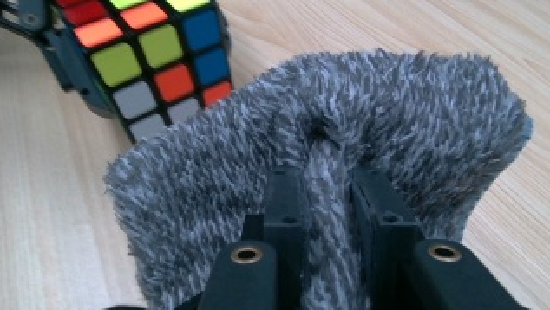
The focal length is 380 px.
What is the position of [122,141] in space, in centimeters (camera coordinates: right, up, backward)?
(-9.8, 0.9, -24.7)

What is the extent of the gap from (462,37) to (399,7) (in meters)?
0.066

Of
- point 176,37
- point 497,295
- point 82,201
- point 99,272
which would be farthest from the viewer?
point 82,201

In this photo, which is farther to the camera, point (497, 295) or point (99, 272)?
point (99, 272)

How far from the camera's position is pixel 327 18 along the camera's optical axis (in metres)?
0.340

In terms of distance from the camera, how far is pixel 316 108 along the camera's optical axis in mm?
96

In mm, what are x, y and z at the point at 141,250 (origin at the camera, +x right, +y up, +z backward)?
(-33, -24, -94)

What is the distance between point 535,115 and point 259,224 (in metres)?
0.253

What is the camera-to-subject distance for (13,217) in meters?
0.212

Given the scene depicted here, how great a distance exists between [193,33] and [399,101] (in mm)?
99

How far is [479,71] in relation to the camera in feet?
0.347

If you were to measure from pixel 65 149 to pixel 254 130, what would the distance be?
7.55 inches

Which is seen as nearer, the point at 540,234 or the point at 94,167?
the point at 540,234

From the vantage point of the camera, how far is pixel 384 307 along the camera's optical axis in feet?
0.248

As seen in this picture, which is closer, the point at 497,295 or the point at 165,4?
the point at 497,295

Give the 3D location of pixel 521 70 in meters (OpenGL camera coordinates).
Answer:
(0.193, 0.067, -0.287)

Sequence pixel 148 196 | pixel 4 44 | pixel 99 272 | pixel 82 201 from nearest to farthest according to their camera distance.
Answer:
1. pixel 148 196
2. pixel 99 272
3. pixel 82 201
4. pixel 4 44

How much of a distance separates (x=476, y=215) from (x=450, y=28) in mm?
194

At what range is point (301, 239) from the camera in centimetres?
7.4

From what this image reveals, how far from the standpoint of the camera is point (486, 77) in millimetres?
104

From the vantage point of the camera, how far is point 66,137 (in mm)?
251

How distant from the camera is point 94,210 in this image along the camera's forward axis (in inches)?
8.41
